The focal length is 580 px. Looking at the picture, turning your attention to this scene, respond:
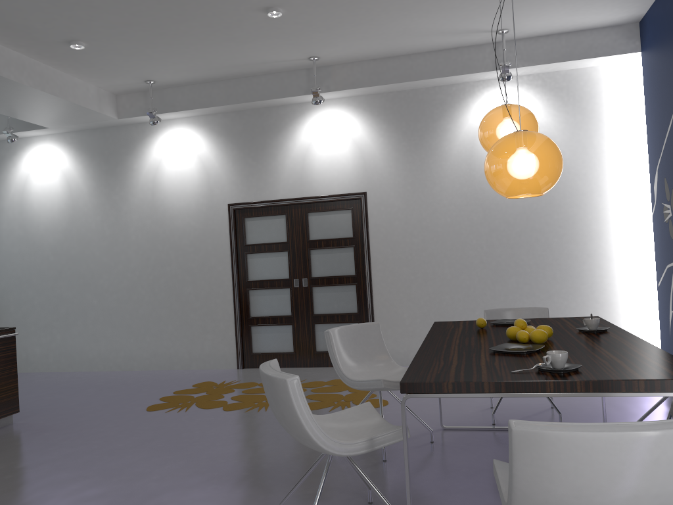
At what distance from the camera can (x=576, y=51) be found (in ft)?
19.9

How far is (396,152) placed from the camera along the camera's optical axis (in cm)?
679

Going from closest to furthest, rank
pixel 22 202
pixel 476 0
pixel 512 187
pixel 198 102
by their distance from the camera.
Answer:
pixel 512 187 < pixel 476 0 < pixel 198 102 < pixel 22 202

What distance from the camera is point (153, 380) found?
6.84 m

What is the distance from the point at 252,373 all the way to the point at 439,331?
371 centimetres

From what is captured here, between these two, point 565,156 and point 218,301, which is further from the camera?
point 218,301

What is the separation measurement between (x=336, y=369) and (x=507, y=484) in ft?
6.81

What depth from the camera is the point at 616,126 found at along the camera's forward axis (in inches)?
246

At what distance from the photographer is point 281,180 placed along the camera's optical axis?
23.3ft

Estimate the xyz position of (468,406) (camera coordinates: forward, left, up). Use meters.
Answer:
(4.83, -1.09, -1.28)

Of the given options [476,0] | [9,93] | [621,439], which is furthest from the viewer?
[9,93]

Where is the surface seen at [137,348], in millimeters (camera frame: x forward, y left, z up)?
(7574, 2592, -1251)

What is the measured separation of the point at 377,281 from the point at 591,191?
255 cm

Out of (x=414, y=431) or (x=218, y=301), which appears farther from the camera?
(x=218, y=301)

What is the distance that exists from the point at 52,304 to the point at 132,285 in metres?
1.25

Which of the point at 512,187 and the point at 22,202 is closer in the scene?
the point at 512,187

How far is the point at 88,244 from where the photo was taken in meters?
7.73

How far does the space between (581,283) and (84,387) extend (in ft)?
18.6

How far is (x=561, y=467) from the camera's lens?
1.54 m

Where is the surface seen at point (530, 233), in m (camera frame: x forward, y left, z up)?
(6.45, -2.15, 0.21)

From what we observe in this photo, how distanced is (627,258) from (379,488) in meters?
4.33

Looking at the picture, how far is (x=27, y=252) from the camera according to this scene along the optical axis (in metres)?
7.96

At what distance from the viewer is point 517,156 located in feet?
8.58
